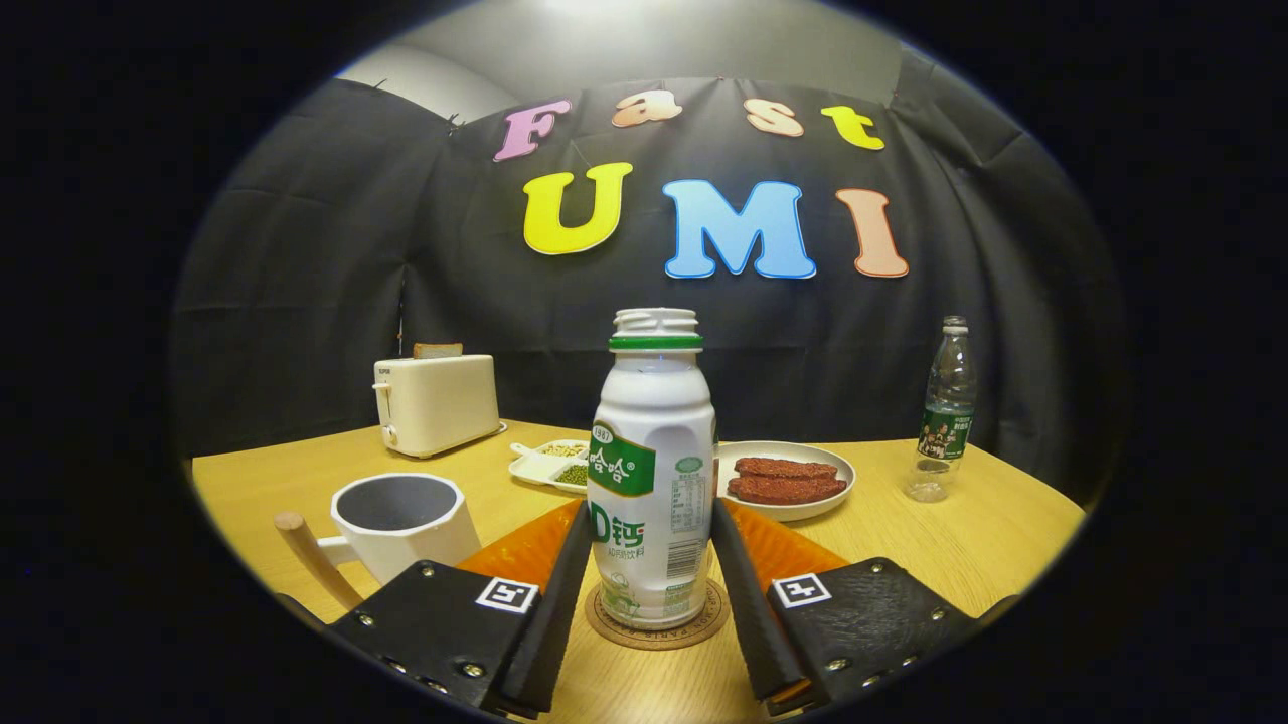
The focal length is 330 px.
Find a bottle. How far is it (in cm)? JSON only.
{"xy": [650, 471], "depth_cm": 10.9}
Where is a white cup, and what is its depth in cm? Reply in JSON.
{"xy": [399, 514], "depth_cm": 13.4}
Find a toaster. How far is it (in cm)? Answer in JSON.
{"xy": [436, 393], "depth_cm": 47.9}
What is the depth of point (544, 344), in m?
0.827
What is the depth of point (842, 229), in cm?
66.6
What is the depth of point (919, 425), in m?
0.654
